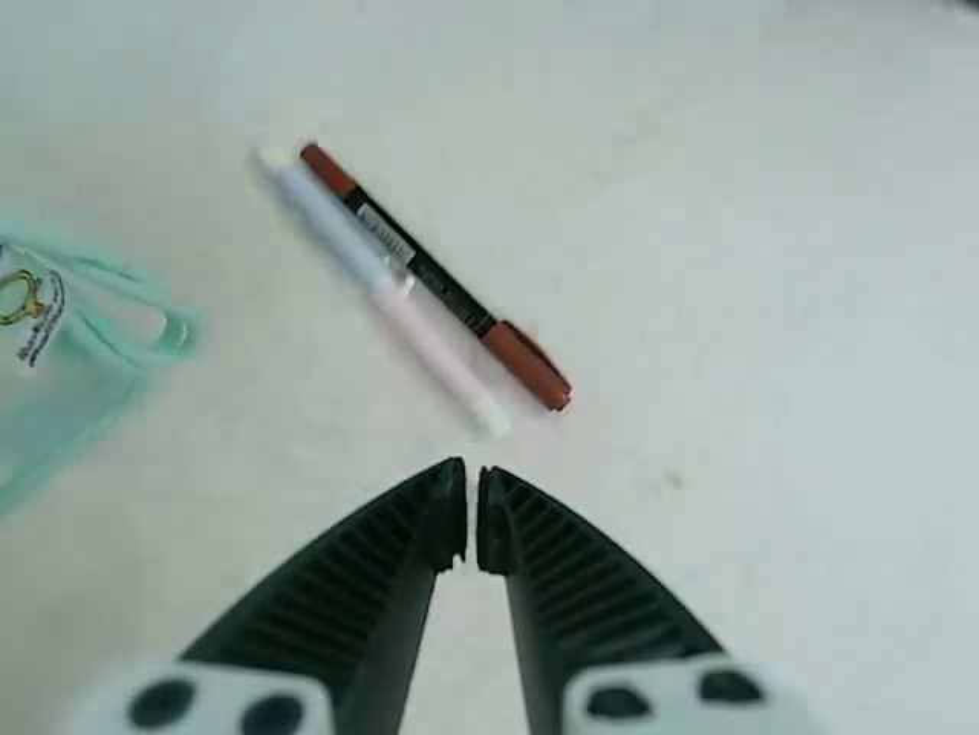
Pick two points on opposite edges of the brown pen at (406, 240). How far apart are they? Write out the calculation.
Physical size ≈ 15.2 cm
Endpoints: (311, 144), (568, 403)
Size in the image = √((568 − 311)² + (403 − 144)²) = 365 px
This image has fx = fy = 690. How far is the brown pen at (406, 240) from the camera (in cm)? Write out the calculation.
Depth = focal length × physical size / size in the image = 690 × 15.2 / 365 = 28.7 cm
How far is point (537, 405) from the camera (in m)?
0.284
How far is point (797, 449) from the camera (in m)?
0.295
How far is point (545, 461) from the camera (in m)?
0.280
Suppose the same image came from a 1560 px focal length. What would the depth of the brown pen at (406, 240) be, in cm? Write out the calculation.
Depth = focal length × physical size / size in the image = 1560 × 15.2 / 365 = 65.0 cm
